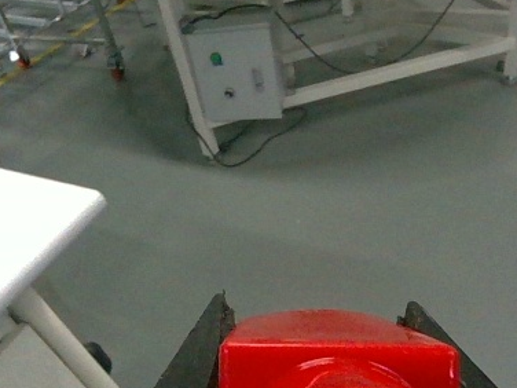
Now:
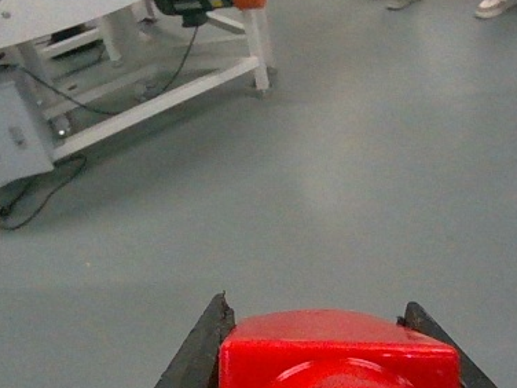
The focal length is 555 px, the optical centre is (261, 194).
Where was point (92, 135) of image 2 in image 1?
[323, 90]
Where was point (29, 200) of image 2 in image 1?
[246, 141]
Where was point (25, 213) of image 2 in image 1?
[241, 154]
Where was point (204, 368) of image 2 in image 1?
on the gripper
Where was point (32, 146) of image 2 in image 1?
[268, 91]
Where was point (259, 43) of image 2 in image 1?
out of view
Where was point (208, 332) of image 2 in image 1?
on the gripper
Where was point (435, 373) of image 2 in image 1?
on the gripper
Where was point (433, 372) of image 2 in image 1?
on the gripper
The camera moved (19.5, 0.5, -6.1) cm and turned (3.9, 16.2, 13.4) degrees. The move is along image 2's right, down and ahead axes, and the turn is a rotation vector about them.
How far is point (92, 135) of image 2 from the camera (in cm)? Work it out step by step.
Same point in image 1: (323, 90)
Lens distortion: small
Without the rotation = (323, 90) rotated by (-3.9, -16.2, -13.4) degrees = (145, 134)
Shift in x = 145 - 92 = 53 px
Pixels from centre = 145 - 261 = -116 px
Depth = (focal length × move right - pixels from centre × move ahead) / shift = (555 × 19.5 - (-116) × (-6.1)) / 53 = (10822.5 - 707.6) / 53 = 10114.9 / 53 = 190.8 cm
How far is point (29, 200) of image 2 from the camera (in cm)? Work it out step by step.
Same point in image 1: (246, 141)
Lens distortion: small
Without the rotation = (246, 141) rotated by (-3.9, -16.2, -13.4) degrees = (77, 201)
Shift in x = 77 - 29 = 48 px
Pixels from centre = 77 - 261 = -184 px
Depth = (focal length × move right - pixels from centre × move ahead) / shift = (555 × 19.5 - (-184) × (-6.1)) / 48 = (10822.5 - 1122.4) / 48 = 9700.1 / 48 = 202.1 cm
